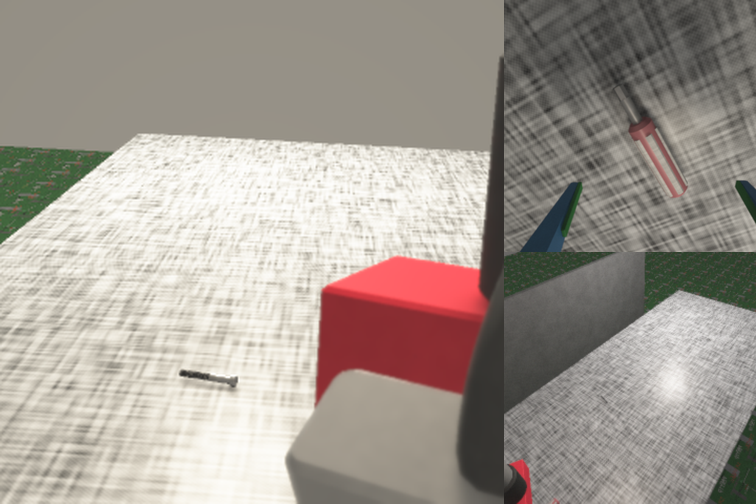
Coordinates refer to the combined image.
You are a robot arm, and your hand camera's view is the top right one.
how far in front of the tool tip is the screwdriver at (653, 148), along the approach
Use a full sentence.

The along-axis distance from the fingertips to the screwdriver at (653, 148) works out to 4 cm.

